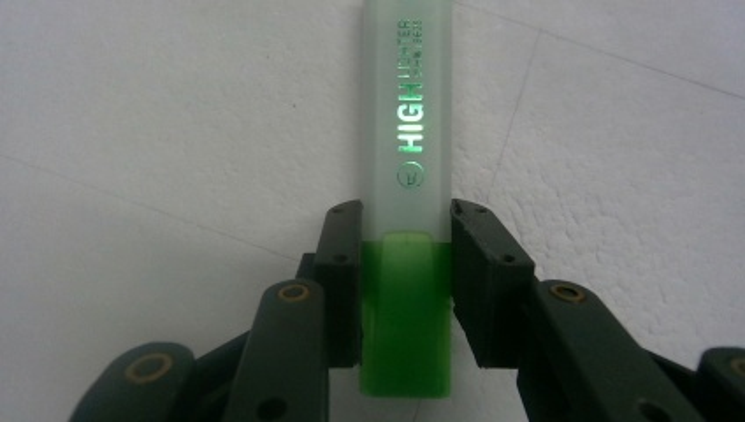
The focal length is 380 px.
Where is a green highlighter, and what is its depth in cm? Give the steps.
Location: (406, 23)
Edge pixels: (364, 198), (450, 198)
Size in pixels = 450 - 364 = 86 px
Real size ≈ 1.9 cm
Depth = focal length × real size / size in pixels = 380 × 1.9 / 86 = 8.4 cm
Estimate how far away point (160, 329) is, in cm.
10.9
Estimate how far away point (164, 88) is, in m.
0.115
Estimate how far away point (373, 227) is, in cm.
8.5
